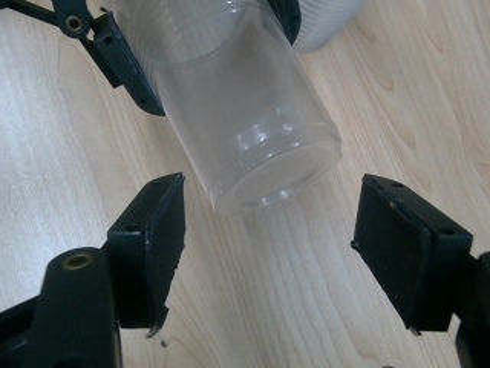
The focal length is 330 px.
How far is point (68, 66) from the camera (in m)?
0.21
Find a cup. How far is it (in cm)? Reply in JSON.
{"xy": [256, 129], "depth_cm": 10.2}
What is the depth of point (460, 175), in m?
0.28
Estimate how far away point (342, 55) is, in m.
0.26
